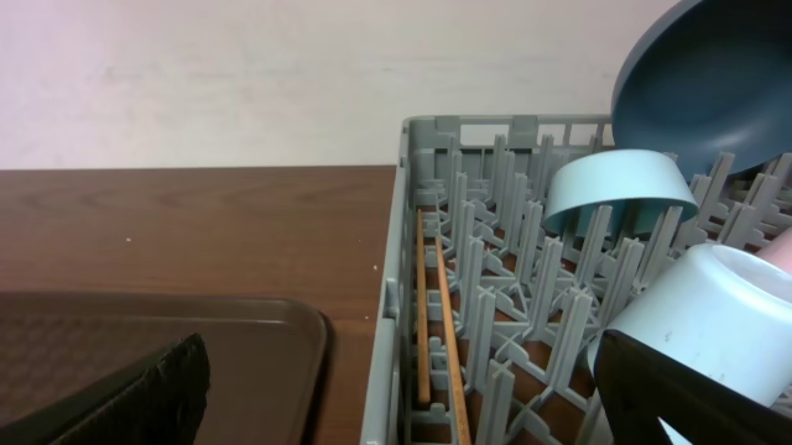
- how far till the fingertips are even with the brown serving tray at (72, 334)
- 186 millimetres
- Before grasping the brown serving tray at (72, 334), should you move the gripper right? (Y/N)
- N
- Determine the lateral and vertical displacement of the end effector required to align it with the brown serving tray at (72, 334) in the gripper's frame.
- 266 millimetres left, 151 millimetres down
